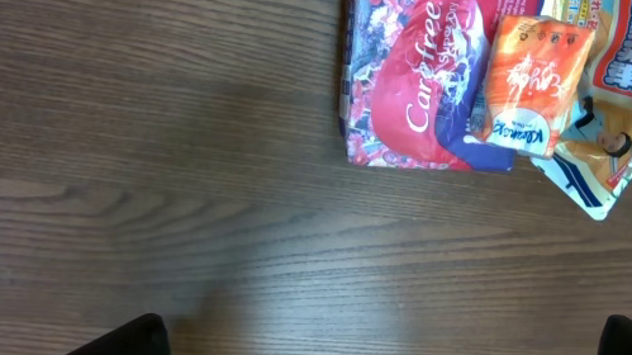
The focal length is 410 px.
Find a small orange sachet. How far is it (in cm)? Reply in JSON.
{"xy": [533, 84], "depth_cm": 23.2}
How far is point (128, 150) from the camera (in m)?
0.30
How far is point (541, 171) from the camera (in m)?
0.35
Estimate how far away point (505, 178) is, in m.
0.35
